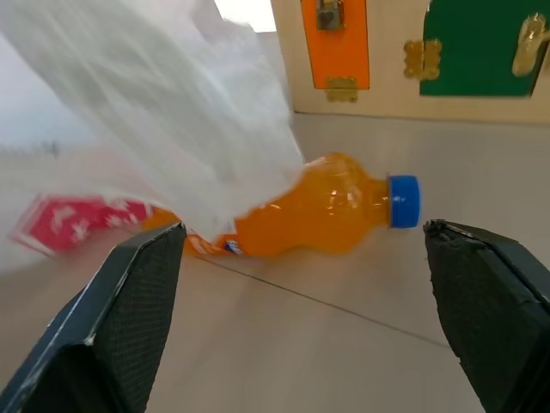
What distance separates point (368, 327) from the camera?
about 16.5 cm
which is nearer, point (516, 122) or point (517, 387)
point (517, 387)
Estimate the camera's range to point (128, 249).
about 7.3 cm
What is the distance between the camera and point (92, 292)?
about 6.2 cm
Judging from the image, how far is point (128, 249) from point (516, 122)?
about 26.6 cm
In three-dimensional space, how far apart are point (544, 103) and point (517, 387)?
about 23.0 cm
how far between point (92, 292) and point (368, 327)
about 13.8 cm
